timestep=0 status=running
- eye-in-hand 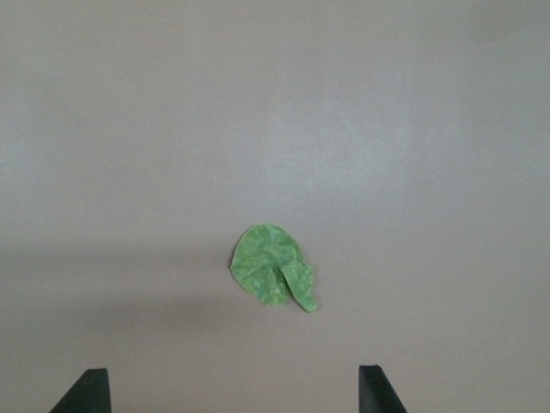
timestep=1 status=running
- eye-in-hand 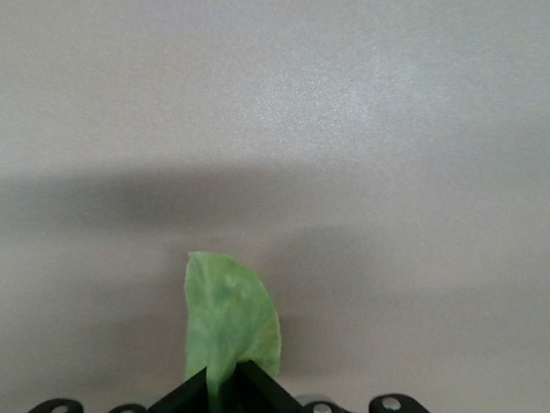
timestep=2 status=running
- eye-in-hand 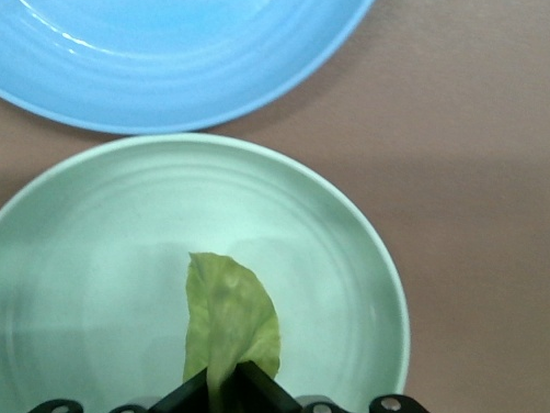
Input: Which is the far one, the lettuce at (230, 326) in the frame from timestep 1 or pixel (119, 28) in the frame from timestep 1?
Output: pixel (119, 28) in the frame from timestep 1
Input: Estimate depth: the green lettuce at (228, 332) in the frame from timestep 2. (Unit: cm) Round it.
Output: 14
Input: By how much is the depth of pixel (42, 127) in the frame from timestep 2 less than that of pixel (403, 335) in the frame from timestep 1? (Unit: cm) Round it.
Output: 3
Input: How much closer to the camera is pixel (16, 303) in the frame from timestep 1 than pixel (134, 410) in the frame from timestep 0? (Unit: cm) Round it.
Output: 40
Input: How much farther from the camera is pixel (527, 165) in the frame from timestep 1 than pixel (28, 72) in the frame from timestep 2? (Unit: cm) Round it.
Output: 4
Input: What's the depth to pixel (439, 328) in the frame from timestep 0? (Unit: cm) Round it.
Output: 61
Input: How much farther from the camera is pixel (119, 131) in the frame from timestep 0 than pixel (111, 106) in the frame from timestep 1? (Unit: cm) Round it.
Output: 40
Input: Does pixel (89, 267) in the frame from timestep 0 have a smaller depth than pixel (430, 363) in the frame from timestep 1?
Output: No
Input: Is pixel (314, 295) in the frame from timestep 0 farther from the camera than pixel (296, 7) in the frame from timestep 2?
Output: Yes
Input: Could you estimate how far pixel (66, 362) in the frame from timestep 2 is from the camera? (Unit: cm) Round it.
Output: 20
